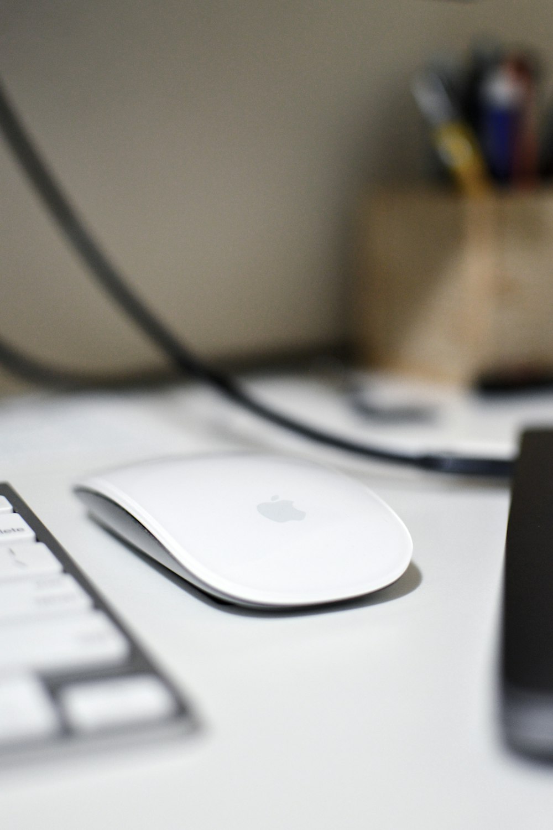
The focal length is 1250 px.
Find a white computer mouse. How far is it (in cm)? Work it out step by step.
Position in the image: (255, 525)
Endpoints: (76, 491), (408, 555)
Span in pixels = √((408 − 76)² + (555 − 491)²) = 338 px
Real span ≈ 8.5 cm
Depth = focal length × real span ÷ span in pixels = 1250 × 8.5 ÷ 338 = 31.4 cm
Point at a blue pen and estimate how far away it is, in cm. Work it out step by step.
Position in the image: (501, 120)
Endpoints: (499, 182), (502, 63)
Span in pixels = √((502 − 499)² + (182 − 63)²) = 119 px
Real span ≈ 5.4 cm
Depth = focal length × real span ÷ span in pixels = 1250 × 5.4 ÷ 119 = 56.7 cm
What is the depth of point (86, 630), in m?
0.27
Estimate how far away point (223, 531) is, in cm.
30.9
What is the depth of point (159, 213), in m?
0.58
